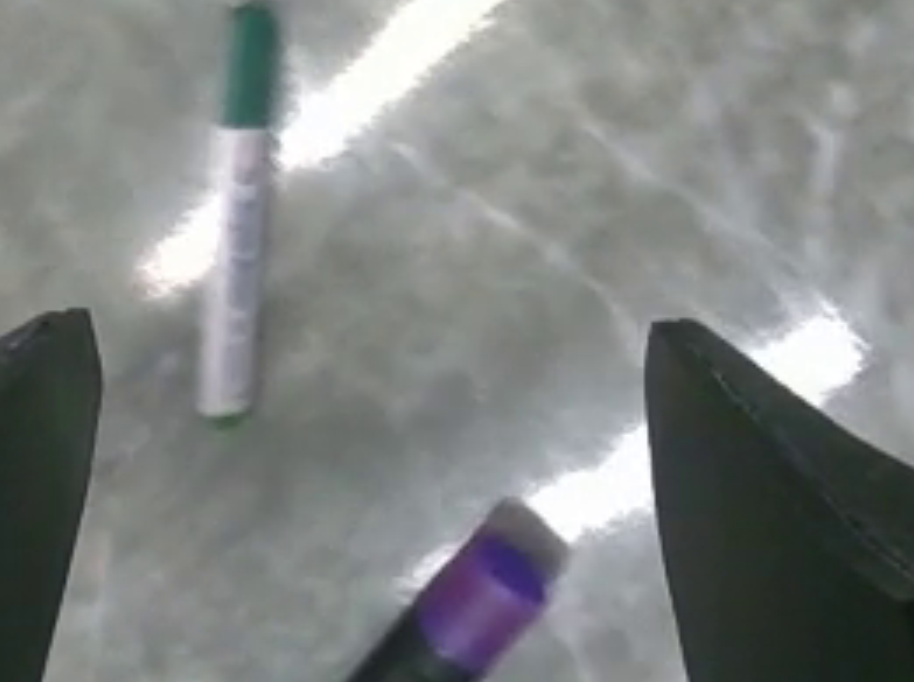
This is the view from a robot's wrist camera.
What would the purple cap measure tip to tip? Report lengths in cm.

Approximately 3.8cm

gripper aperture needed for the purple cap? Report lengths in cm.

Approximately 2.7cm

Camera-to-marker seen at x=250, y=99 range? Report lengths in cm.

Approximately 35.5cm

